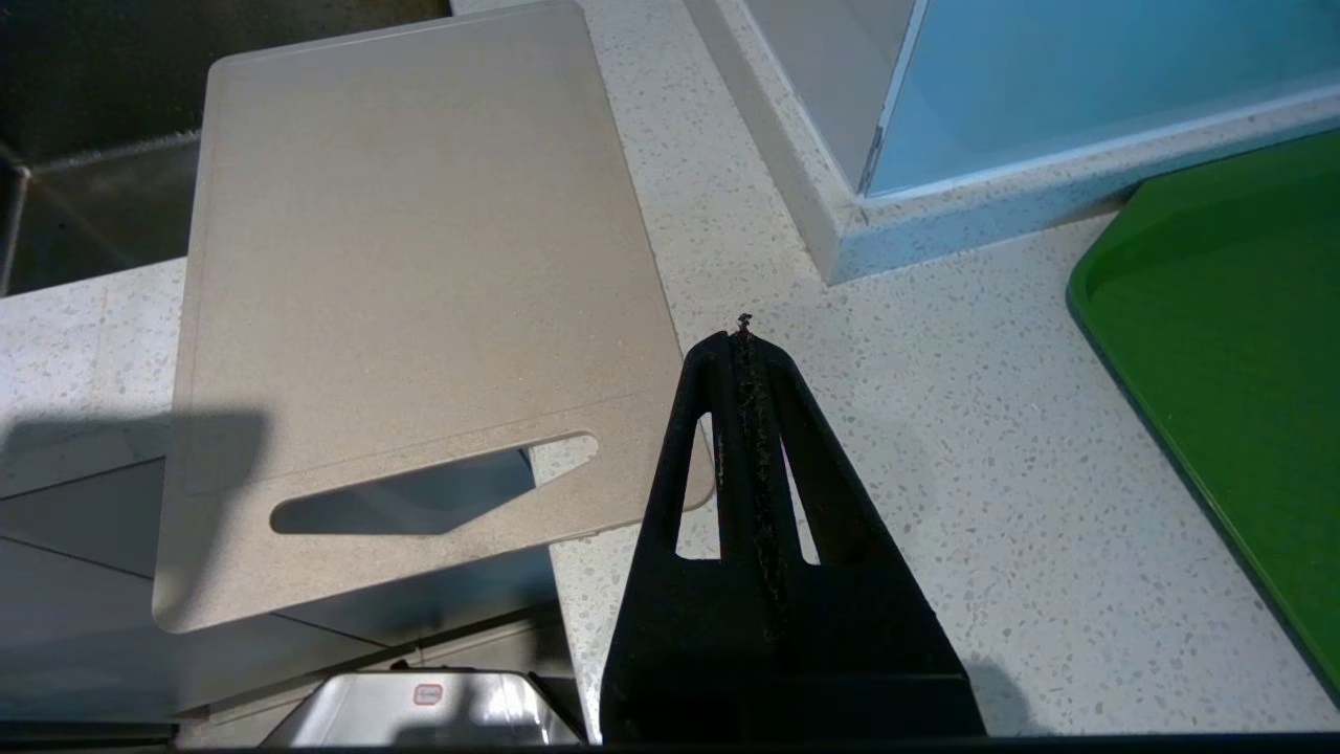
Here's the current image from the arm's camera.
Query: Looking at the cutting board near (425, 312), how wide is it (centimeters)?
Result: Something like 26.1 centimeters.
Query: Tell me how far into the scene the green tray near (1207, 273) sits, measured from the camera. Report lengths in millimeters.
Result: I'd estimate 373 millimeters.
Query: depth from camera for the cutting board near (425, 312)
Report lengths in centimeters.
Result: The depth is 36.7 centimeters.
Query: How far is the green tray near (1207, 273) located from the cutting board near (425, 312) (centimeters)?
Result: Best guess: 43.2 centimeters.
